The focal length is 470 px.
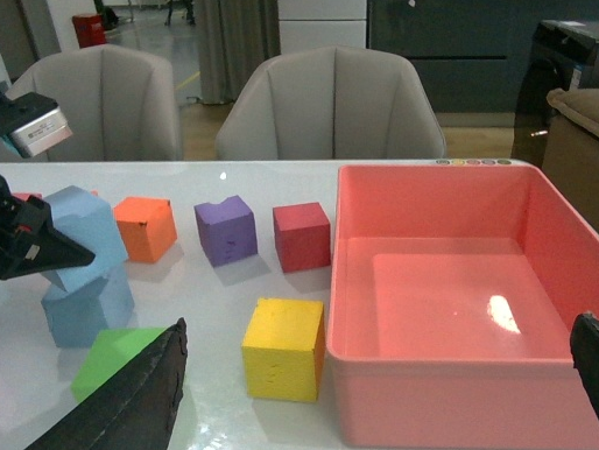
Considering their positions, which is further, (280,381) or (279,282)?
(279,282)

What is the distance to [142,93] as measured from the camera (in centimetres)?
105.7

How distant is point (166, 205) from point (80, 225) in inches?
8.03

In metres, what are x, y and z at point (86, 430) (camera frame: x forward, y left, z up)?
(0.071, 0.032, -0.031)

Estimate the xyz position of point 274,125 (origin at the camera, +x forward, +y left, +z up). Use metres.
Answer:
(1.059, 0.056, 0.226)

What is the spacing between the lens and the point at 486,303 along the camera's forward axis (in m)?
0.498

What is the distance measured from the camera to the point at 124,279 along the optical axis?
49.6 cm

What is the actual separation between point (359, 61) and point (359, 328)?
0.734 meters

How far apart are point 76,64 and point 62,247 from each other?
0.866m

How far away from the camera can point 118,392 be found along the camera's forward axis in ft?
0.257

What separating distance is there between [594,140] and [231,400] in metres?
1.406

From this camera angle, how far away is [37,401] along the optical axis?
0.420m

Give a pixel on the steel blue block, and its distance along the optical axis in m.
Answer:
[89,304], 0.444 m

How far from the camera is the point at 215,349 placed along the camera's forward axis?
0.465 m

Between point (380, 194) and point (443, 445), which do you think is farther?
point (380, 194)

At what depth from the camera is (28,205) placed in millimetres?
359

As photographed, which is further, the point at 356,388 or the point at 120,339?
the point at 120,339

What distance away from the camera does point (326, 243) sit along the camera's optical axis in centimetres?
55.6
